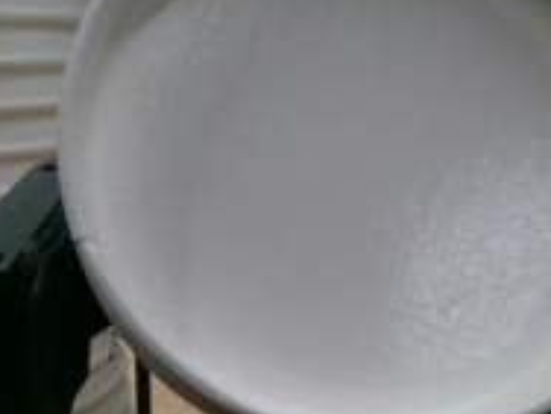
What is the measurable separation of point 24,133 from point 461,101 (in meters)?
0.16

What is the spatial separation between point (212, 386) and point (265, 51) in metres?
0.04

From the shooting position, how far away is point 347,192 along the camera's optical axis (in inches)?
3.39

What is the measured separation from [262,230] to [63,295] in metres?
0.03

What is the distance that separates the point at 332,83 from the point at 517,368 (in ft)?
0.14

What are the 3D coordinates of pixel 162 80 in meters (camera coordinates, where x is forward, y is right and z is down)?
(0.084, -0.015, -0.017)

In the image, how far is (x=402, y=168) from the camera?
3.43 inches

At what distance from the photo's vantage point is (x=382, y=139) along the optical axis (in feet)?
0.29

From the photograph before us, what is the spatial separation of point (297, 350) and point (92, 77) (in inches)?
1.67

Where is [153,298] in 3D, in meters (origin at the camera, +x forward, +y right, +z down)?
(0.078, -0.015, 0.011)

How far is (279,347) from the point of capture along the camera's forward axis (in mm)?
80

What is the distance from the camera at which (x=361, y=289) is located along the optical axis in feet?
0.27

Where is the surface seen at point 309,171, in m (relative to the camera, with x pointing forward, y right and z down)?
(0.086, 0.004, -0.005)

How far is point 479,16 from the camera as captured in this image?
9.0cm

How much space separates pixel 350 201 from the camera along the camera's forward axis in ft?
0.28

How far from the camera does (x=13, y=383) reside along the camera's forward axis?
73 mm

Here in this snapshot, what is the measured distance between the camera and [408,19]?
3.54 inches

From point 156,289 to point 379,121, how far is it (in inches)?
1.47
